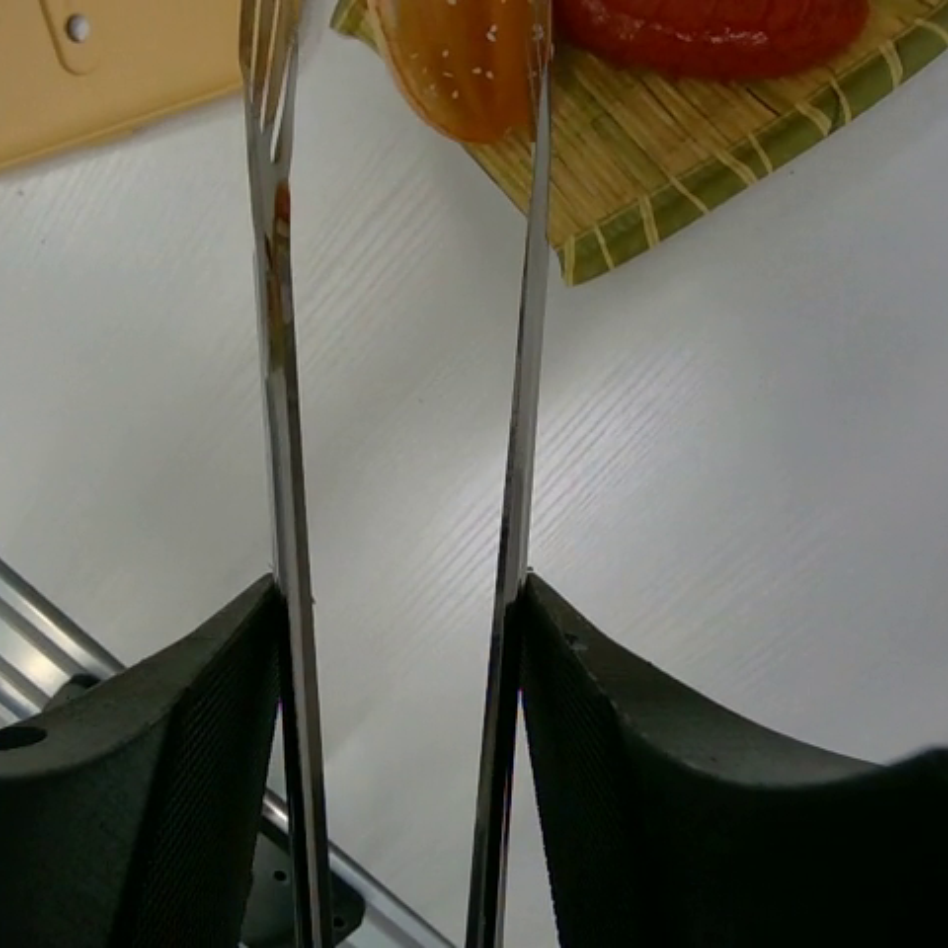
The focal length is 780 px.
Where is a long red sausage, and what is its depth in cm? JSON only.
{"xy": [725, 40], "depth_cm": 23.6}
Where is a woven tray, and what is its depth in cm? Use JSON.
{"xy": [656, 149], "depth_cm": 26.2}
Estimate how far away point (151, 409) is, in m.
0.346
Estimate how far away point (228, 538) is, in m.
0.359
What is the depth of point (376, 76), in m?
0.289
